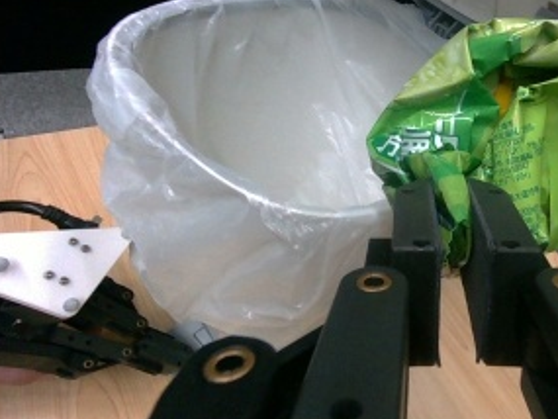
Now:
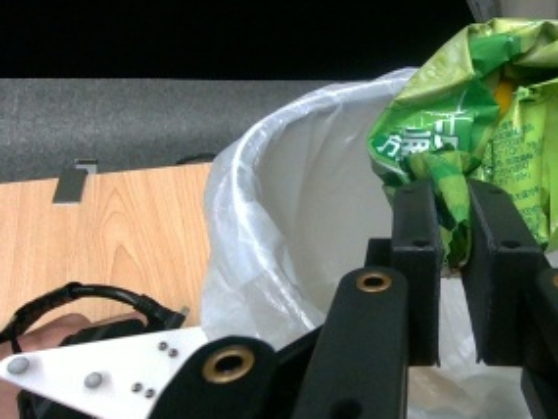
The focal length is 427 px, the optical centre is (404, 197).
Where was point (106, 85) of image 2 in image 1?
[14, 82]
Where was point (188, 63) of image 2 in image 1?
hidden
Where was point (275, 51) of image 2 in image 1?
hidden
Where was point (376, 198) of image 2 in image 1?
[284, 114]
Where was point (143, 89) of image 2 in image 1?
[58, 83]
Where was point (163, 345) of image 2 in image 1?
[73, 241]
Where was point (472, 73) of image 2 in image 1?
moved
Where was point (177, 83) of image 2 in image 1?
hidden
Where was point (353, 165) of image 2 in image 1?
[255, 80]
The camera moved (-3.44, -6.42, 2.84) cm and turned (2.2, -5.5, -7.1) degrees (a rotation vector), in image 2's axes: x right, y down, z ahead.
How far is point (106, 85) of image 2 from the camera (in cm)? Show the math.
Match in image 1: (14, 82)
Lens distortion: small
Without the rotation = (14, 82) rotated by (-2.2, 5.5, 7.1) degrees = (101, 67)
Disparity in y = 67 - 85 = -18 px
Pixels from centre = 67 - 197 = -130 px
Depth = (focal length · move down - pixels from centre · move ahead) / disparity = (427 · (-6.42) - (-130) · 2.84) / (-18) = (-2741.34 - (-369.2)) / (-18) = -2372.14 / (-18) = 131.8 cm
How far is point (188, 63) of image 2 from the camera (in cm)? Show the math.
Match in image 1: hidden, so can't triangulate
Estimated depth ≈ 128.8 cm
